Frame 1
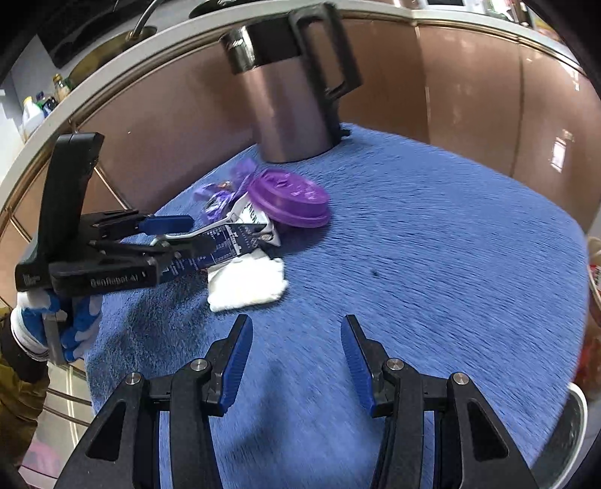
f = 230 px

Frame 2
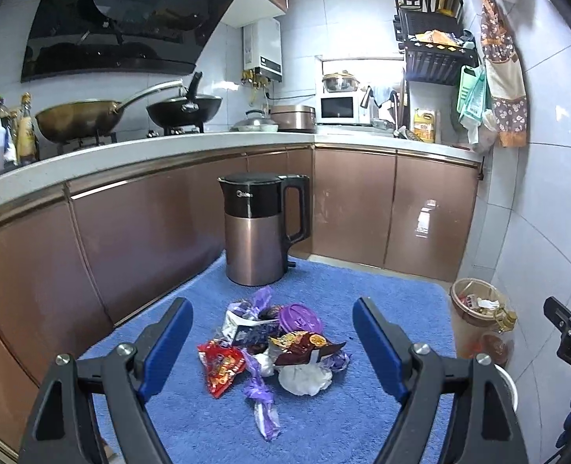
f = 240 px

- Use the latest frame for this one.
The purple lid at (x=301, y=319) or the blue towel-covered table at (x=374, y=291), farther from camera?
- the blue towel-covered table
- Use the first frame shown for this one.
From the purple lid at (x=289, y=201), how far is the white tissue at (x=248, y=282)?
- 3.0 in
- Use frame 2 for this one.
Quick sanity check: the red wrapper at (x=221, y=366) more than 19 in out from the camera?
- no
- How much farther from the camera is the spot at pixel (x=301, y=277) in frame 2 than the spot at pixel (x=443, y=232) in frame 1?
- 15.8 in
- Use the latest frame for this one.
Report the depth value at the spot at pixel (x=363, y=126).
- 61.1 in
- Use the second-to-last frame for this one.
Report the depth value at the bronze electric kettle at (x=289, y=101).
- 10.8 in
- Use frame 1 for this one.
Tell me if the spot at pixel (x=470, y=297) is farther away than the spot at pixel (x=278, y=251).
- no
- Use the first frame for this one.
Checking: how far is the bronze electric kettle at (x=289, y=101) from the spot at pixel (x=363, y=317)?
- 11.7 in
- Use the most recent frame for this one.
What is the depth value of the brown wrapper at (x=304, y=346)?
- 11.2 in
